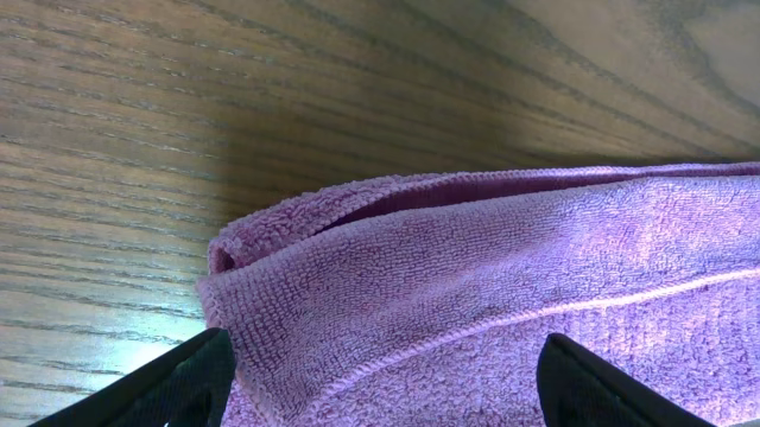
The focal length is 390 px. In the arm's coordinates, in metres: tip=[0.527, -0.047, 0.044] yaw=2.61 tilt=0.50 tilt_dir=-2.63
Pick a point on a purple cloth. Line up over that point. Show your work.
Purple cloth: pixel (392, 288)
Going straight down, the gripper lands at: (357, 319)
Gap right in the image ≈ 0.012 m
Gap up in the image ≈ 0.008 m
Image right, in the arm's axes = (cos(yaw), sin(yaw)) = (cos(2.61), sin(2.61)) = (-0.862, 0.507)
Image up, in the arm's axes = (-sin(yaw), cos(yaw)) = (-0.507, -0.862)
Move = gap right * image right + gap up * image up = 0.012 * (-0.862, 0.507) + 0.008 * (-0.507, -0.862) = (-0.014, -0.001) m
Target = tip + move = (0.527, -0.047) + (-0.014, -0.001) = (0.513, -0.048) m
Length of the move = sqrt((-0.014)^2 + (-0.001)^2) = 0.014 m
Lined up before moving (within 0.02 m)? 0.014 < 0.02, so yes
